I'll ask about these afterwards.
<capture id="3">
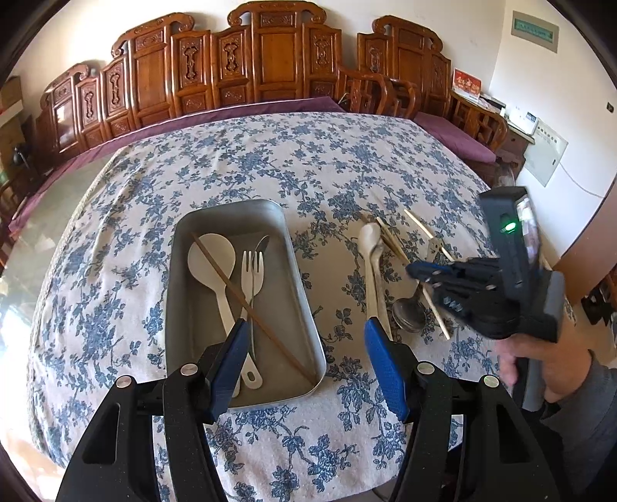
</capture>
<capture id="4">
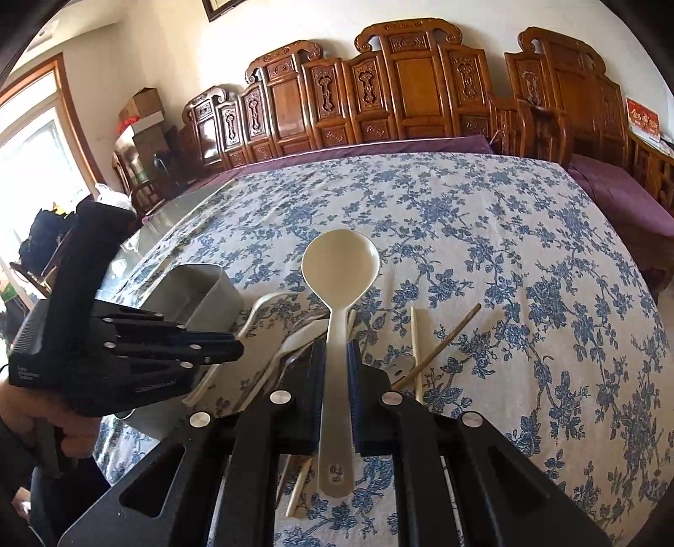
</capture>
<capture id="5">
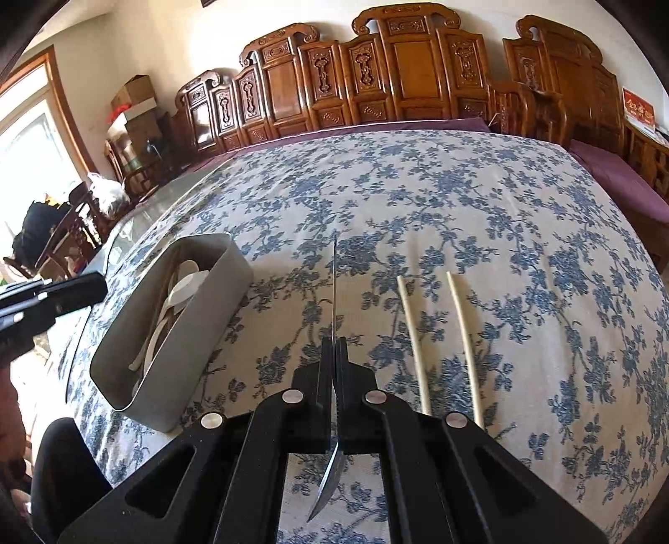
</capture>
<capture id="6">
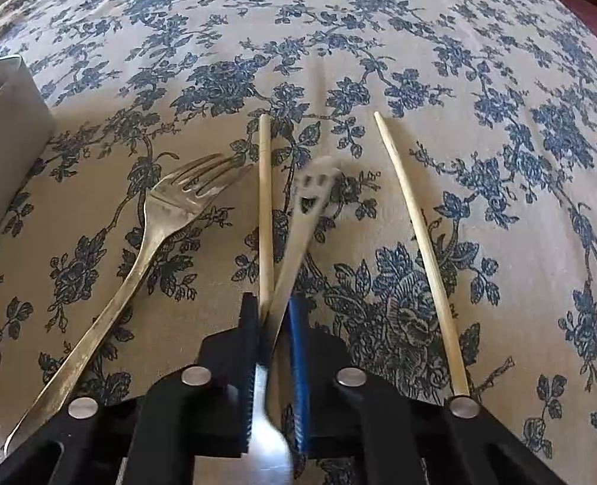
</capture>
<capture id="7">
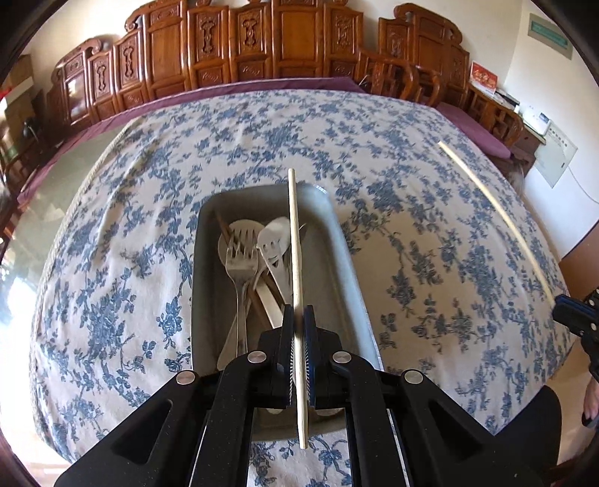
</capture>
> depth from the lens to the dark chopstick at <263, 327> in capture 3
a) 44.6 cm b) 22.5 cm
b)
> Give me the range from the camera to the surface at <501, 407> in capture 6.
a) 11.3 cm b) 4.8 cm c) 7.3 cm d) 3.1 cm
a)
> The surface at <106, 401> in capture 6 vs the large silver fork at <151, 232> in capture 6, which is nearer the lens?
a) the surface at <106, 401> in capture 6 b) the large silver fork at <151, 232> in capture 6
a)
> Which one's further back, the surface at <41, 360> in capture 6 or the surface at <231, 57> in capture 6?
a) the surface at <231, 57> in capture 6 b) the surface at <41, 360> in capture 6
a)
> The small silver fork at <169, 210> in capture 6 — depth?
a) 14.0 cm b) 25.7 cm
a)
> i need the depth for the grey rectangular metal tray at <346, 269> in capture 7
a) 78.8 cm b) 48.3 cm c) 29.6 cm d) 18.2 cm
d)
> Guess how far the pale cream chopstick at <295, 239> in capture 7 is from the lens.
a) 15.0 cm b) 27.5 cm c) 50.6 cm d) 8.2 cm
a)
